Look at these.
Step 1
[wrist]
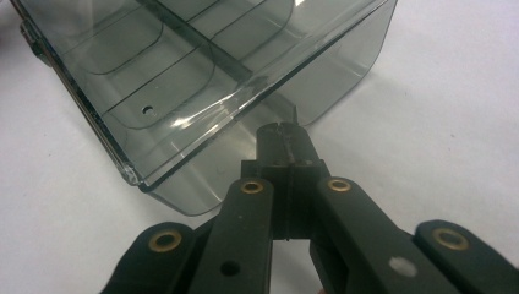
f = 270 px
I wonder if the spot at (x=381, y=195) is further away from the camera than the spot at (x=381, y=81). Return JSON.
{"estimate": false}
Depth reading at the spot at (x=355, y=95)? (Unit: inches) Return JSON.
{"estimate_in": 5.3}
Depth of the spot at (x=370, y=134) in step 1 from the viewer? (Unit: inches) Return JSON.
{"estimate_in": 4.9}
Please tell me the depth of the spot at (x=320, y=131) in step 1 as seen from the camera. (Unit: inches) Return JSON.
{"estimate_in": 5.0}
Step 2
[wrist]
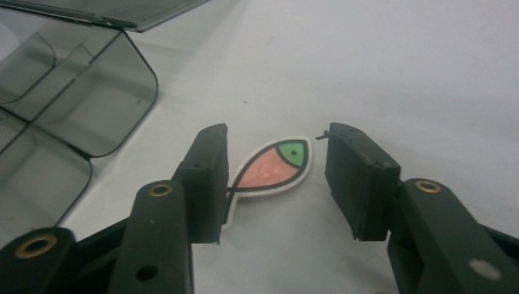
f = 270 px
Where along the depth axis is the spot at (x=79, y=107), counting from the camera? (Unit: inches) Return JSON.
{"estimate_in": 7.1}
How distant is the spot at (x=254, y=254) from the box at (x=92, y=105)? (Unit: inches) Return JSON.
{"estimate_in": 5.9}
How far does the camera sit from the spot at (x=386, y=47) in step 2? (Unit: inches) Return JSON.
{"estimate_in": 5.8}
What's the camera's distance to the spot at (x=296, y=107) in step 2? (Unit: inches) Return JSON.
{"estimate_in": 5.5}
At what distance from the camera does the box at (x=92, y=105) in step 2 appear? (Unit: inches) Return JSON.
{"estimate_in": 7.0}
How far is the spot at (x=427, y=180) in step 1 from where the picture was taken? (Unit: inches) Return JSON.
{"estimate_in": 4.3}
